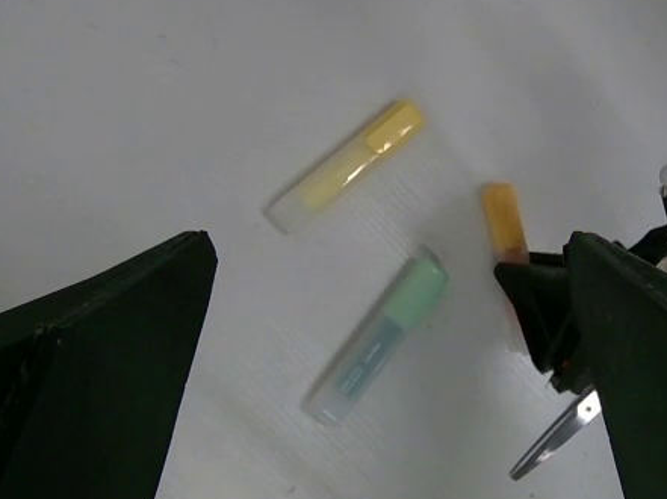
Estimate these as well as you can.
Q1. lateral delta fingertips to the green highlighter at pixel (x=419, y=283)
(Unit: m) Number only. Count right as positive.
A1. 0.011

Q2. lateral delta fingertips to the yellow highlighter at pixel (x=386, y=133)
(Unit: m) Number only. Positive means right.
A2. -0.011

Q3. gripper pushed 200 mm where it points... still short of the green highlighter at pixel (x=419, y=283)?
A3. no

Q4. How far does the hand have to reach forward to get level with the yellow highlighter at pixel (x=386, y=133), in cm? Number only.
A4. 18.4

